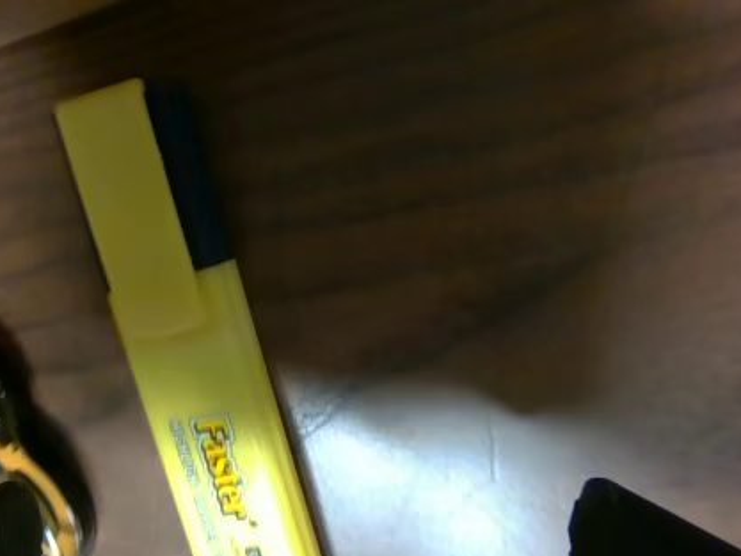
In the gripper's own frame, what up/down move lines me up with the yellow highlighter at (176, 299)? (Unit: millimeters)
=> You'd move 31 millimeters up.
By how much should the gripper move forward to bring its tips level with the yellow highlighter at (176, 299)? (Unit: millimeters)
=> 24 millimeters along the approach axis.
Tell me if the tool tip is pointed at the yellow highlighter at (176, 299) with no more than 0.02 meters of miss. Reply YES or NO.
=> NO.
